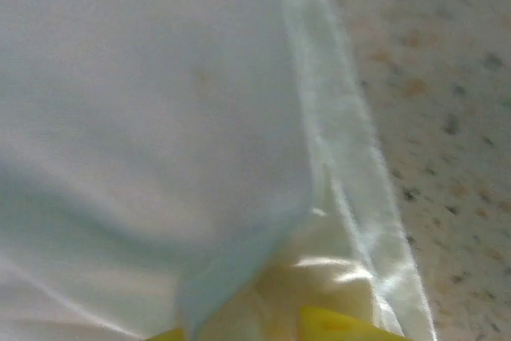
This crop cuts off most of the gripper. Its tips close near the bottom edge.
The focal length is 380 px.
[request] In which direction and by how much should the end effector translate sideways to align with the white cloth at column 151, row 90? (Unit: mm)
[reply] With respect to the gripper tips, the lateral displacement of the white cloth at column 151, row 90 is 29 mm left.
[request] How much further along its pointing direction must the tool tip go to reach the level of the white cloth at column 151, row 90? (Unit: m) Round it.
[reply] Depth-wise, along the approach, the white cloth at column 151, row 90 lies in front of the fingers by 0.02 m.
